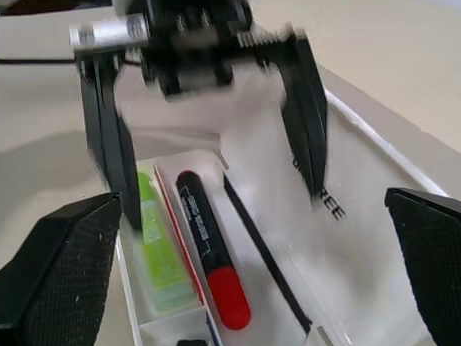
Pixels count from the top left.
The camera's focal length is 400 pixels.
> camera to the green marker near [167, 286] distance pls
I'd say 21.8 centimetres.
> camera to the lid near [334, 248] distance pls
I'd say 20.6 centimetres.
> camera to the red marker near [223, 280] distance pls
I'd say 22.1 centimetres.
